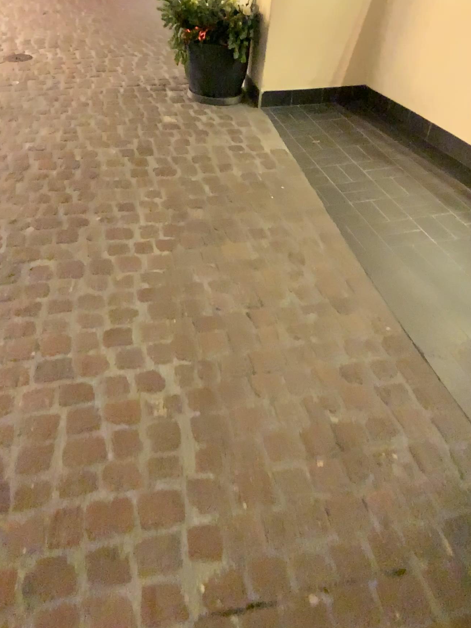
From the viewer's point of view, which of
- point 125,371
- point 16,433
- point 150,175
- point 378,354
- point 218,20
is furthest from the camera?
point 218,20

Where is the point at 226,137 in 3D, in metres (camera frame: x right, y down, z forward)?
(-0.05, -0.99, 3.24)

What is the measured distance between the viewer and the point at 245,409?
5.40 ft

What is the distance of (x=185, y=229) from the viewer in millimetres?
2417

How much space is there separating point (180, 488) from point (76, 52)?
3961 mm

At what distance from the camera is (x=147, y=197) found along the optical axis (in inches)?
103

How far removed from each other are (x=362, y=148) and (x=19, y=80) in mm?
2287

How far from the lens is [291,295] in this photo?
6.88 feet

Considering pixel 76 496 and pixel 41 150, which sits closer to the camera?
pixel 76 496

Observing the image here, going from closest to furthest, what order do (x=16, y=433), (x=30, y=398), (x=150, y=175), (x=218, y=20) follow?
(x=16, y=433)
(x=30, y=398)
(x=150, y=175)
(x=218, y=20)

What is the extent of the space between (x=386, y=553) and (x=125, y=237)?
1529mm

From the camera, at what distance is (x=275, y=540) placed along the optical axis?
1336 mm

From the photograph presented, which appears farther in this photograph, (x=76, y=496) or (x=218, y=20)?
(x=218, y=20)

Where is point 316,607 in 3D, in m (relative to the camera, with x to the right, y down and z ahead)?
(0.17, 0.61, 1.22)

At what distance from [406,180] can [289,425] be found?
175 cm

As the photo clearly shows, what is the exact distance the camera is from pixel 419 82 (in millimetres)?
3222

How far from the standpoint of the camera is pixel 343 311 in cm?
204

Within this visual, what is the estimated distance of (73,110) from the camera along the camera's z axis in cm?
342

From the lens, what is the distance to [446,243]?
95.2 inches

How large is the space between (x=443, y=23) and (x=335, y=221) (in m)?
1.33

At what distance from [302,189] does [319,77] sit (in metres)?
1.23

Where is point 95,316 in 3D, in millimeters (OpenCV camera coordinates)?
(-465, 10, 1925)

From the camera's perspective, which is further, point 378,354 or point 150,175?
point 150,175
